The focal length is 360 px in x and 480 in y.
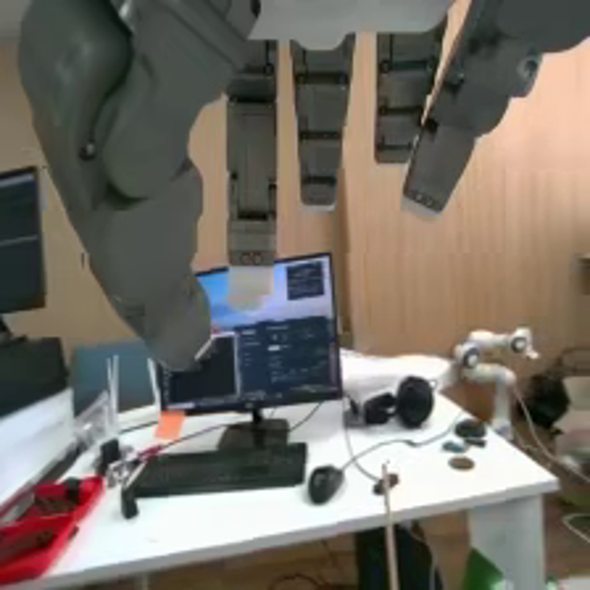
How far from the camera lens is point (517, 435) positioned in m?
2.656

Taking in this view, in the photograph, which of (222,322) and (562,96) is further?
(562,96)

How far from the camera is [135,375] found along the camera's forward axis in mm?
2388

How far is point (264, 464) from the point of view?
901 mm

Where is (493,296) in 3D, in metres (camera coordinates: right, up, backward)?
(1.518, -0.014, -2.797)

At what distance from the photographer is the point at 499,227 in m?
2.782

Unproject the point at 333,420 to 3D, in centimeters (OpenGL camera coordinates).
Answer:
(10.8, -30.0, -114.0)

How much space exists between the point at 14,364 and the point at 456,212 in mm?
2706

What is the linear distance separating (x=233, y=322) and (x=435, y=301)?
2.050 metres

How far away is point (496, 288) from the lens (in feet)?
9.182

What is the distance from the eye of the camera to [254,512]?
758mm

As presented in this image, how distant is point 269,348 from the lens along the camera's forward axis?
1.062 m

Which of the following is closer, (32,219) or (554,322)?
(32,219)

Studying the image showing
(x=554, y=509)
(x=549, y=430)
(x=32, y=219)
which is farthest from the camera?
(x=549, y=430)

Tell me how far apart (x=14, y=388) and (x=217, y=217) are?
1.871 metres

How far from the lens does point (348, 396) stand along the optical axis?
112.0 cm

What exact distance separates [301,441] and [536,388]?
2637mm

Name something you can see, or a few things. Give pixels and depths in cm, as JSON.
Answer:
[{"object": "white table", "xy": [433, 480], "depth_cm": 78.2}, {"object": "monitor", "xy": [296, 356], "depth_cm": 105.3}]
